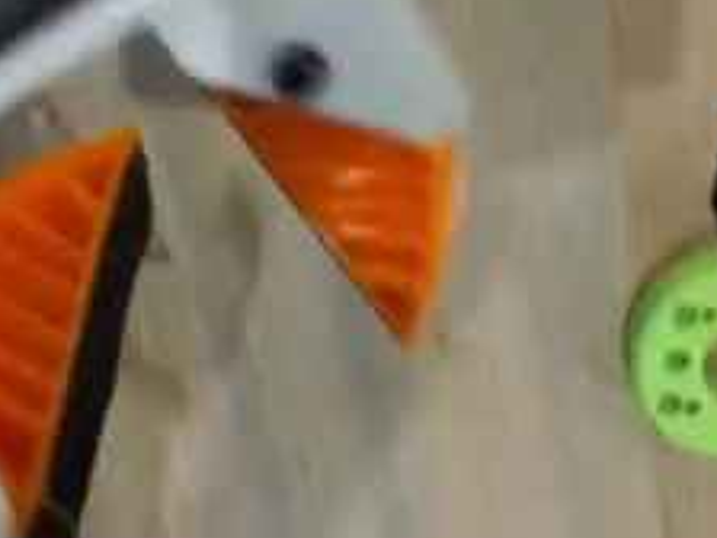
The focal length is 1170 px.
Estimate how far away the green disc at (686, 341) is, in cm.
46.0
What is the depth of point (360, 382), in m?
0.449
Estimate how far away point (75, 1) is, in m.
0.195
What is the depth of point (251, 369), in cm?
44.4
